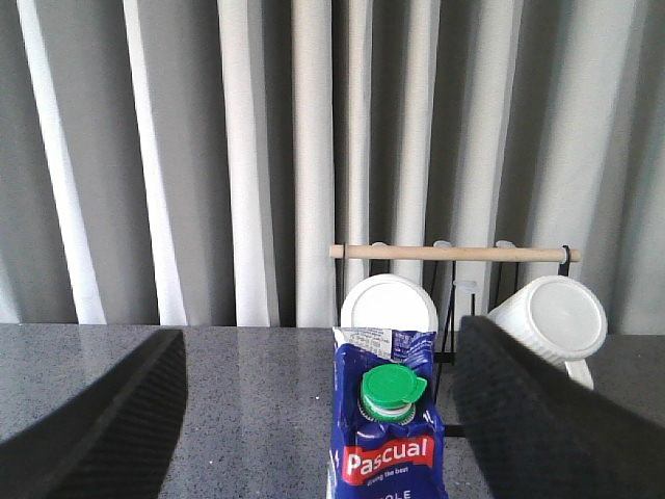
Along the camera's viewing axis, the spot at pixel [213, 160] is 66.3 cm out.
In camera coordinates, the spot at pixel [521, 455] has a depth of 8.3 cm.
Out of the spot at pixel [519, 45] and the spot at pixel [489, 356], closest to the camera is the spot at pixel [489, 356].
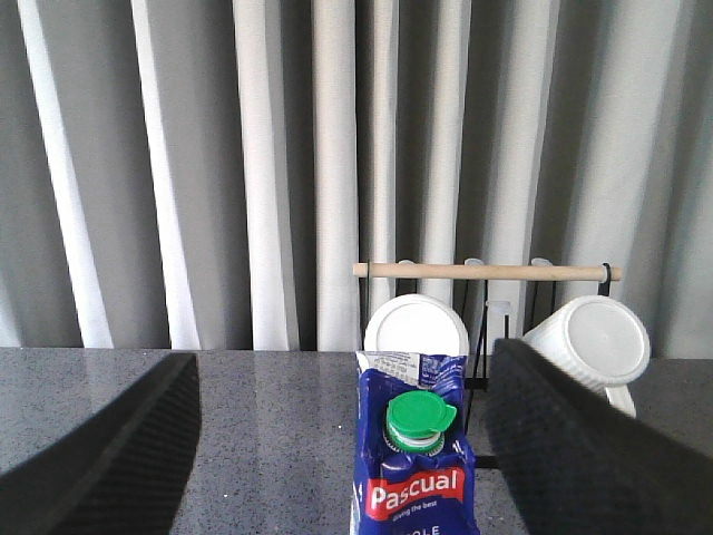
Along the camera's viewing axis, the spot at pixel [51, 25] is 57.5 cm out.
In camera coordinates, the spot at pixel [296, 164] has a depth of 64.6 cm.
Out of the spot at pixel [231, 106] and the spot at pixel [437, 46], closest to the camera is the spot at pixel [437, 46].
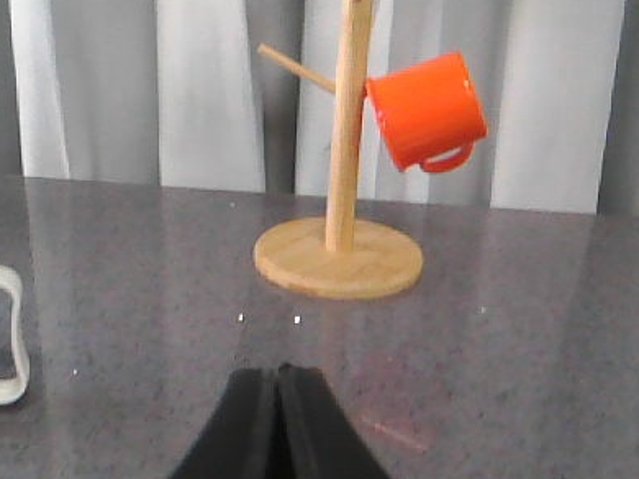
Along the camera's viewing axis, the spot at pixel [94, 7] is 72.3 cm out.
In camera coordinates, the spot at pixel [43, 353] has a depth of 48.7 cm.
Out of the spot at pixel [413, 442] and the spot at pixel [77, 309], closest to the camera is the spot at pixel [413, 442].
